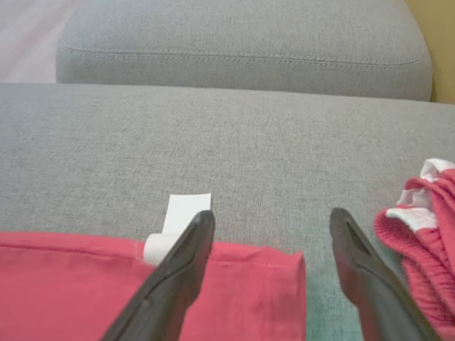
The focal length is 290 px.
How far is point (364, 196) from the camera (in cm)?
18.4
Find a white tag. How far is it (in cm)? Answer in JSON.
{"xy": [185, 204], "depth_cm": 17.1}
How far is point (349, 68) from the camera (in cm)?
37.0
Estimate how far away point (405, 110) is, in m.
0.27
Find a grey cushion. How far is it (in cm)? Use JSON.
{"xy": [291, 27], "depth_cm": 37.4}
